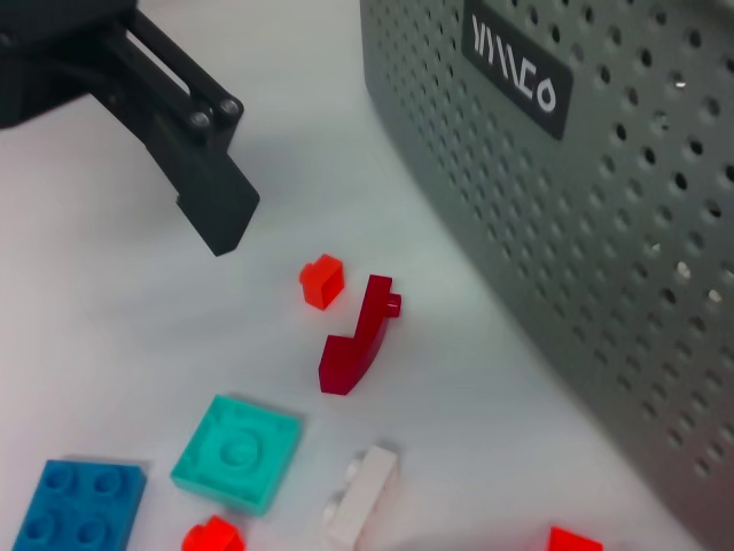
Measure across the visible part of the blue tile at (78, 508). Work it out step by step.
Actual size ≈ 3.3 cm
Edge pixels: (29, 505), (136, 512)
Apparent size = √((136 - 29)² + (512 - 505)²) = 107 px
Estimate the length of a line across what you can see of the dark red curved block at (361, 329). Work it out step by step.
Actual size ≈ 5.1 cm
Edge pixels: (324, 391), (392, 279)
Apparent size = √((392 - 324)² + (391 - 279)²) = 131 px
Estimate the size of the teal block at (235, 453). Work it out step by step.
Actual size ≈ 3.3 cm
Edge pixels: (218, 500), (254, 405)
Apparent size = √((254 - 218)² + (500 - 405)²) = 102 px
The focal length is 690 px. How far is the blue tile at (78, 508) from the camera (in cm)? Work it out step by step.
Distance = focal length · actual size / apparent size = 690 · 3.3 / 107 = 21.3 cm
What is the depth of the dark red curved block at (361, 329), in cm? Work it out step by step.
Distance = focal length · actual size / apparent size = 690 · 5.1 / 131 = 26.9 cm
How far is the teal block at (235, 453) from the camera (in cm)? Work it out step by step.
Distance = focal length · actual size / apparent size = 690 · 3.3 / 102 = 22.3 cm
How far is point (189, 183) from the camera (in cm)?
19.2
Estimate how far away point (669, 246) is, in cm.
16.6
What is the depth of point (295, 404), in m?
0.25
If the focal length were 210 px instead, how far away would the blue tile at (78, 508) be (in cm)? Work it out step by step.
Distance = focal length · actual size / apparent size = 210 · 3.3 / 107 = 6.5 cm
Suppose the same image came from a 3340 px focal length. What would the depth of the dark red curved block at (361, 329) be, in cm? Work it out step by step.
Distance = focal length · actual size / apparent size = 3340 · 5.1 / 131 = 130.0 cm
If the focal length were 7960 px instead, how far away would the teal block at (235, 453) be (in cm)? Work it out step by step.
Distance = focal length · actual size / apparent size = 7960 · 3.3 / 102 = 257.5 cm
